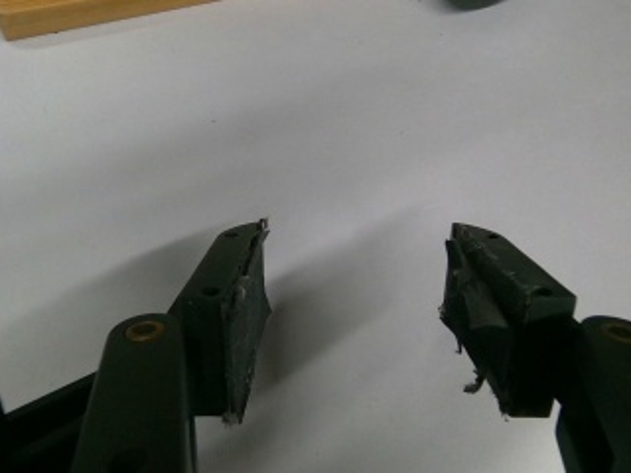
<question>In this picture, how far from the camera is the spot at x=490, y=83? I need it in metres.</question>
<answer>0.173</answer>
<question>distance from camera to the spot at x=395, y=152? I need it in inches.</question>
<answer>5.9</answer>
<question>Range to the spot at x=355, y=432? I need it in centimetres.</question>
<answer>11.9</answer>
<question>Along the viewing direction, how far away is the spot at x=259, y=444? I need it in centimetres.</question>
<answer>11.1</answer>
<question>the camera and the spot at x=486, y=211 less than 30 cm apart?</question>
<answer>yes</answer>
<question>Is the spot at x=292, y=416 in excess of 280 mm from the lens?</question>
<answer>no</answer>
